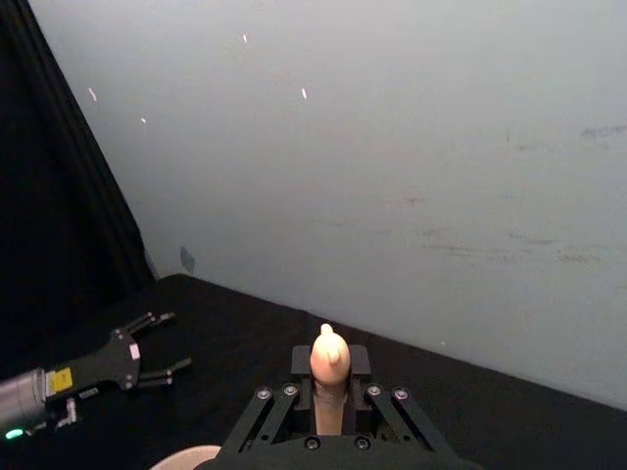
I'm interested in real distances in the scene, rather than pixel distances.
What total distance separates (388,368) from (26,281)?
33.19 inches

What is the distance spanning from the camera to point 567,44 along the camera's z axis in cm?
29.7

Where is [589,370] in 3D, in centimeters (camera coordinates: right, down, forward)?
(29.2, 14.2, 40.2)

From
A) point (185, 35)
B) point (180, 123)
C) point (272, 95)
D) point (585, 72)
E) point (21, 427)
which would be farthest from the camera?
point (180, 123)

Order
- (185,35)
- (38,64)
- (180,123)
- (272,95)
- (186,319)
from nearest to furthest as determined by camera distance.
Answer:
(272,95) → (185,35) → (180,123) → (186,319) → (38,64)

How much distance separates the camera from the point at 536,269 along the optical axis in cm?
39.1

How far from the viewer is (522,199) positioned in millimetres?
369

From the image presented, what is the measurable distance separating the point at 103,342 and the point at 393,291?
58.0 cm

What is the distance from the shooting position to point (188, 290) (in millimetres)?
864

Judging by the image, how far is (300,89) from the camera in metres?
0.482

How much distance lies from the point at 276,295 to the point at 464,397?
1.252 feet

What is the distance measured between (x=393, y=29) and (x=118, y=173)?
0.807 m

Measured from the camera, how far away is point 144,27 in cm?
63.1

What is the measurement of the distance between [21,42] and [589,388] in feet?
3.904

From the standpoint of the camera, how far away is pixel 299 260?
0.639m

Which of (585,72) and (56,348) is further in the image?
(56,348)

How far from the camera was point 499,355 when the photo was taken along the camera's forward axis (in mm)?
466

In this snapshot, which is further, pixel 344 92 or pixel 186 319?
pixel 186 319

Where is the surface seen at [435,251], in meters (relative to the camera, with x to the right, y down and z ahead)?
(0.148, 0.019, 0.459)

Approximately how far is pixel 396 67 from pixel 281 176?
0.242 m

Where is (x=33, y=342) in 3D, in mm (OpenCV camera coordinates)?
(-646, 249, 889)

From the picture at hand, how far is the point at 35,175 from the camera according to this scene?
0.883m
